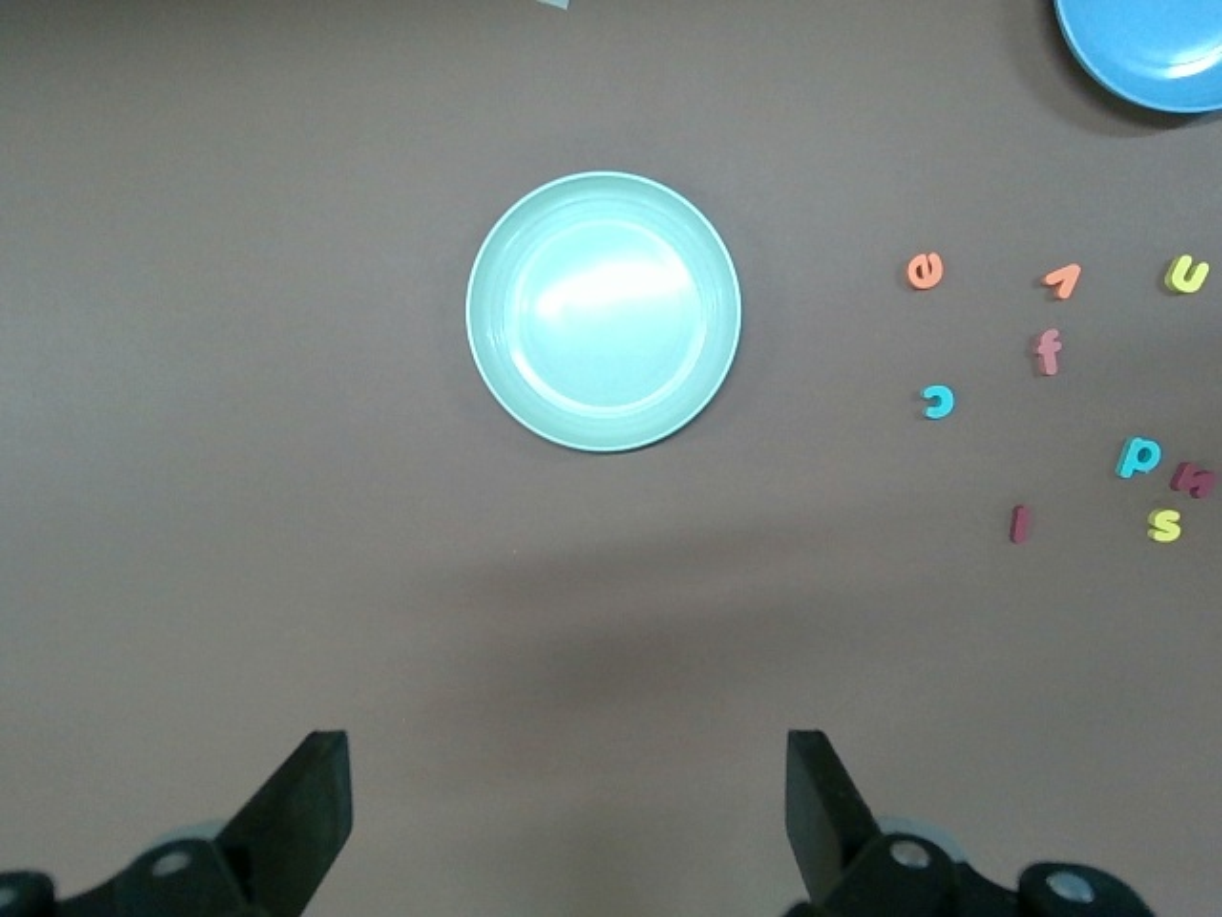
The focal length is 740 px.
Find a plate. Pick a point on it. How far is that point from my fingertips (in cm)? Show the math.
Where the fingertips would meet: at (570, 746), depth: about 16.4 cm
Plate: at (604, 304), depth: about 54.7 cm
Forward = object depth - fingertip depth = 54.7 - 16.4 = 38.3 cm
Right of the fingertips: about 0.1 cm
Down from the fingertips: about -18.2 cm
Distance = sqrt(forward^2 + right^2 + down^2) = sqrt(38.3^2 + 0.1^2 + (-18.2)^2) = 42.4 cm
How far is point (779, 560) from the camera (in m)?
0.573
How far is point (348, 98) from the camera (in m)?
0.542
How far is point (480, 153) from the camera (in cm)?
54.5
